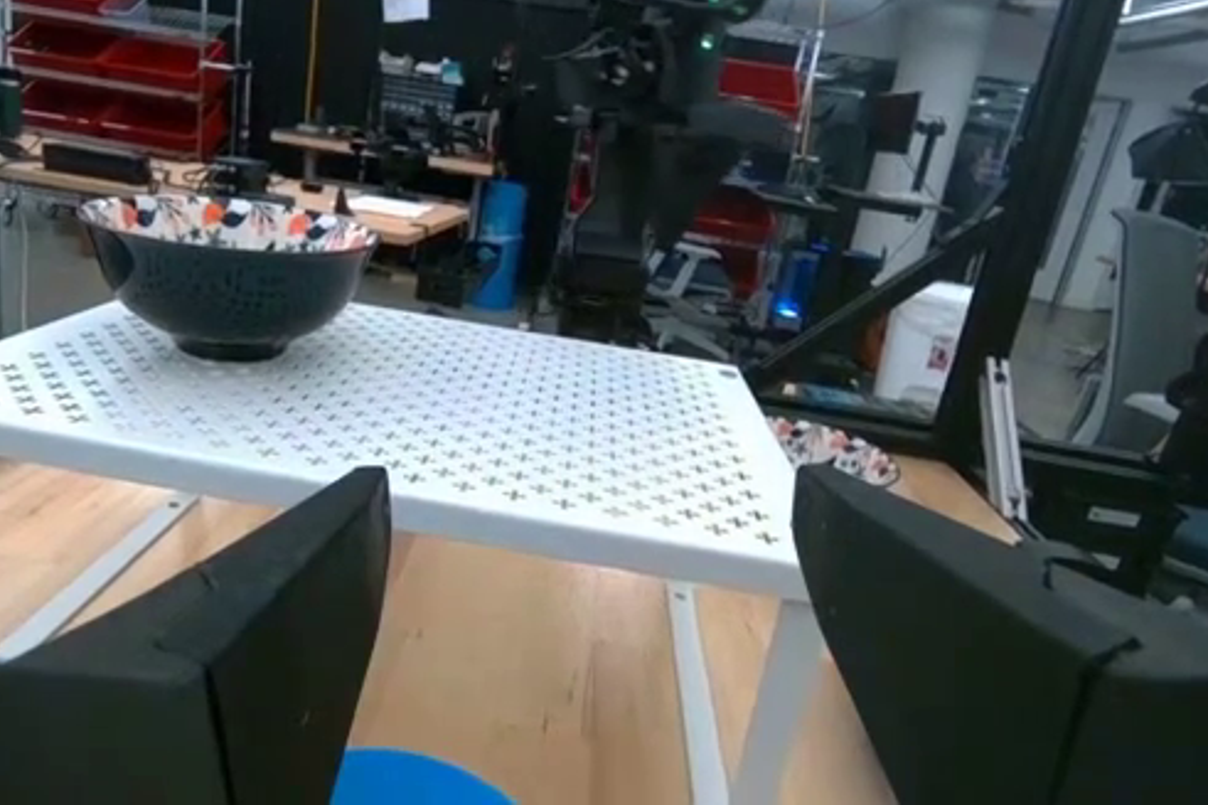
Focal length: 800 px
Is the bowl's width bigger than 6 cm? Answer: Yes.
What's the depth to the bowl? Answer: 29.1 cm.
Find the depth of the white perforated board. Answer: 30.0 cm.
